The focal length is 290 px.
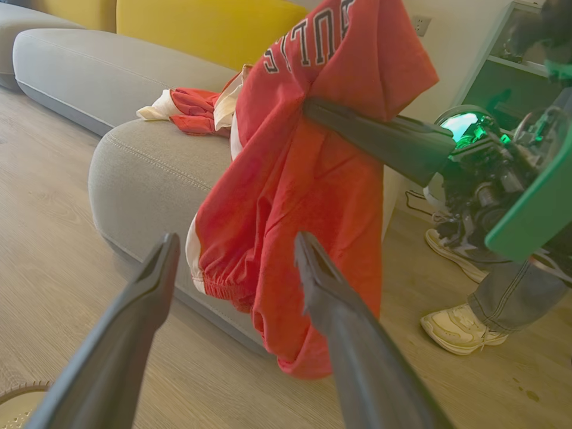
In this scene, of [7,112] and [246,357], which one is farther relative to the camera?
[7,112]

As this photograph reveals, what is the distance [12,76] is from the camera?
3.978 ft

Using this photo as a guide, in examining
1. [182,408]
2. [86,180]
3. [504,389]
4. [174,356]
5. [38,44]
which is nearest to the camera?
[182,408]

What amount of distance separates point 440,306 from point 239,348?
0.622 metres

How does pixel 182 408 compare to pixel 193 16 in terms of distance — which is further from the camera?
pixel 193 16

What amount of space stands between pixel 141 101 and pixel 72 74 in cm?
38.6

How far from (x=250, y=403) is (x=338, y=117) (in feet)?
1.828

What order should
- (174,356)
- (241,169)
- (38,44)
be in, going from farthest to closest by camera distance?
1. (38,44)
2. (174,356)
3. (241,169)

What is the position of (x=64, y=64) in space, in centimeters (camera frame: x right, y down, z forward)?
(-88.1, -60.4, 101.6)

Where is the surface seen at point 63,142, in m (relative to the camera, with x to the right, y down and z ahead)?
(-0.900, -0.291, 1.049)

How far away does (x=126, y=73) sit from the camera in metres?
0.932

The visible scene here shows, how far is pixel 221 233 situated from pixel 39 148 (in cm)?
119.0

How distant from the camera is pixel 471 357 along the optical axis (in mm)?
786

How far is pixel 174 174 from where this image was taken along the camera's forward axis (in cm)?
46.8

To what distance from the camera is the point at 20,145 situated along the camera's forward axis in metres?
0.950

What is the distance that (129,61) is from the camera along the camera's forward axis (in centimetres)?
97.6

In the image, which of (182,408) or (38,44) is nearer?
(182,408)

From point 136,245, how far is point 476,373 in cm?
83.6

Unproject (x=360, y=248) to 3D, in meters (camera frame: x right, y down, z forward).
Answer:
(0.040, 0.018, 0.168)

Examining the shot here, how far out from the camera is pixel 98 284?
2.018 feet

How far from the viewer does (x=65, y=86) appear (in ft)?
3.474

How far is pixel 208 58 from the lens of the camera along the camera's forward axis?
138.5 cm

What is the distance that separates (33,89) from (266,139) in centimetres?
160.9
